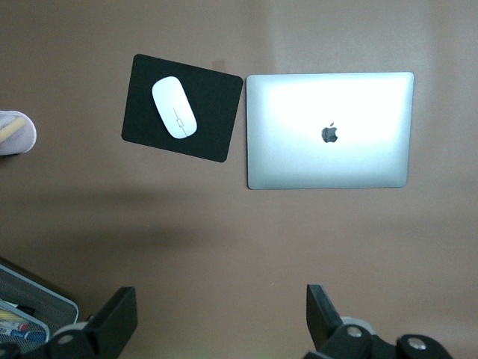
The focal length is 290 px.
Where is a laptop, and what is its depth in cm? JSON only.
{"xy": [324, 130], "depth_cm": 53.7}
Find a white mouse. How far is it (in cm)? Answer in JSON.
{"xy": [172, 102], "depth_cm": 51.7}
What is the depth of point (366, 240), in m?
0.57
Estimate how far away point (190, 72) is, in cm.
53.0
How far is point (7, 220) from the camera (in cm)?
58.2
